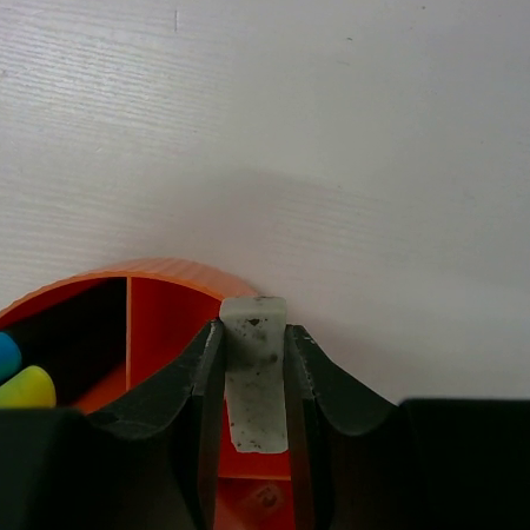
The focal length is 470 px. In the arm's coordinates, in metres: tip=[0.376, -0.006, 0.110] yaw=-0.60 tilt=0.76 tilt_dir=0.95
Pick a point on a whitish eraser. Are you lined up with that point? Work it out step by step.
Whitish eraser: pixel (256, 389)
Where the gripper would land if it went straight down: (253, 332)
Error right in the image ~ 0.000 m
Error up in the image ~ -0.016 m
Image right, in the arm's axes = (cos(yaw), sin(yaw)) = (cos(-0.60), sin(-0.60)) = (0.825, -0.565)
Image up, in the arm's axes = (-sin(yaw), cos(yaw)) = (0.565, 0.825)
Move = error right * image right + error up * image up = 0.000 * (0.825, -0.565) + (-0.016) * (0.565, 0.825) = (-0.009, -0.013) m
New position = tip + move = (0.376, -0.006) + (-0.009, -0.013) = (0.367, -0.019) m
Length of the move = sqrt((-0.009)**2 + (-0.013)**2) = 0.016 m
Lined up (within 0.02 m)? 0.016 < 0.02, so yes
